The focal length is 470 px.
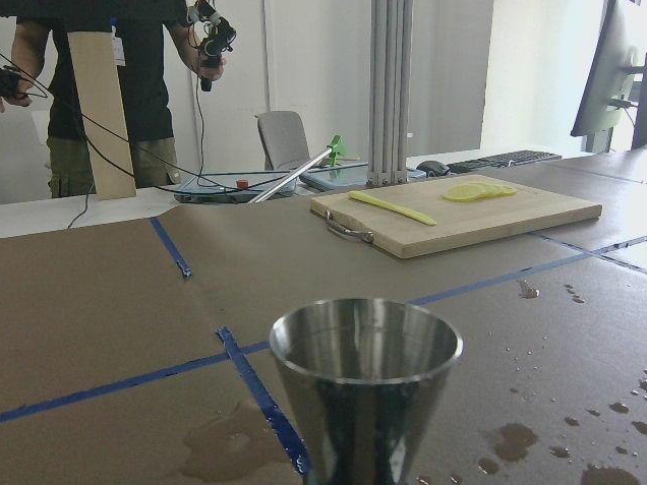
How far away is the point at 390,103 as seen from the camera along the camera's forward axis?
770 mm

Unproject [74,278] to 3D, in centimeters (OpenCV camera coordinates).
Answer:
(-25.4, 3.6, 48.2)

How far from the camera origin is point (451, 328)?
0.607 feet

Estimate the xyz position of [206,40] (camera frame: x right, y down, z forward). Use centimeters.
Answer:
(-31.4, -54.1, 126.4)

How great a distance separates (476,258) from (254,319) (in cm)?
25.3

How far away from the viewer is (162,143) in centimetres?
158.3

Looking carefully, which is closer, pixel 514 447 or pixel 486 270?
pixel 514 447

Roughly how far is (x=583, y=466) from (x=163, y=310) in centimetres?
32.6

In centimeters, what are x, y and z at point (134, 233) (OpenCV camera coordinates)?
(-24.5, -1.2, 61.3)

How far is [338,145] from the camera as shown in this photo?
4.614 feet

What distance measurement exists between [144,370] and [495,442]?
0.23 m

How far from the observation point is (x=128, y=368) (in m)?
0.33

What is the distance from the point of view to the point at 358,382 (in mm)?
154

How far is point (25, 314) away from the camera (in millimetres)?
408

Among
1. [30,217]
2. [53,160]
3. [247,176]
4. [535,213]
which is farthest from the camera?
[53,160]

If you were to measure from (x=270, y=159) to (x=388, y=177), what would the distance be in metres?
1.38

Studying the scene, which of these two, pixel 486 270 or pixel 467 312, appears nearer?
pixel 467 312

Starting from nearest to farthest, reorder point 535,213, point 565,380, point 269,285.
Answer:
point 565,380, point 269,285, point 535,213

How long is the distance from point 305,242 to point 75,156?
119.0 centimetres

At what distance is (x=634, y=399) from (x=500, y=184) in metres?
0.50

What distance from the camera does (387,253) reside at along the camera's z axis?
1.730 ft

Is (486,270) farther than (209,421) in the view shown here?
Yes

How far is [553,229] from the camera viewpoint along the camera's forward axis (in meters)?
0.59
